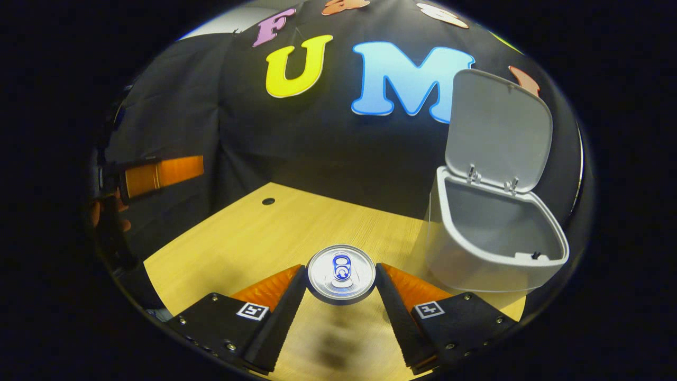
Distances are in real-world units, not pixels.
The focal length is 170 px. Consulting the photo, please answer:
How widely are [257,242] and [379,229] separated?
36.4 cm

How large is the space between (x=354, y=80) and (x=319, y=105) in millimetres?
144

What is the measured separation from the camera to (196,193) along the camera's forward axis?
66.4 cm

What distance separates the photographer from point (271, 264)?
1.212ft

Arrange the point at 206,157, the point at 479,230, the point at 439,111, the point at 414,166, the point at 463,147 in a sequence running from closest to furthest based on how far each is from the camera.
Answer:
1. the point at 463,147
2. the point at 479,230
3. the point at 439,111
4. the point at 414,166
5. the point at 206,157

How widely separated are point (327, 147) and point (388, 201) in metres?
0.283

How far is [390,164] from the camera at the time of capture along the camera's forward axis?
1.530 feet

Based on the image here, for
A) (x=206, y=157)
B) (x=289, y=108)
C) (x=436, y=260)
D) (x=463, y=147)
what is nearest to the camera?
(x=436, y=260)

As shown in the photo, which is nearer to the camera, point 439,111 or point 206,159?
point 439,111

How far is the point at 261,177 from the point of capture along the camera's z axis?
70.3cm

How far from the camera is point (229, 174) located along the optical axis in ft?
2.214

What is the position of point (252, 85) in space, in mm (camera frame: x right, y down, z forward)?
(-330, -470, 443)

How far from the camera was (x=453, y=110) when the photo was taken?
0.166 meters

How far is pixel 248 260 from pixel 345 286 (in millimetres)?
374

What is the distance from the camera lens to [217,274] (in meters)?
0.311

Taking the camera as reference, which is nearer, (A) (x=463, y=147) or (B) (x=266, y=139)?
(A) (x=463, y=147)

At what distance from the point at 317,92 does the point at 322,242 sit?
1.668 ft

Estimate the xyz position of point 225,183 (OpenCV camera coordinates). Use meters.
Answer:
(-0.552, -0.063, 0.685)

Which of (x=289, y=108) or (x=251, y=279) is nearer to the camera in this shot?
(x=251, y=279)

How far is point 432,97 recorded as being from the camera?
0.999ft

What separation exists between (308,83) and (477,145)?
19.45 inches

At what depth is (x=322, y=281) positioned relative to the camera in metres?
0.118

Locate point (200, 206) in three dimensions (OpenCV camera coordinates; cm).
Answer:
(-78.0, 7.2, 71.0)
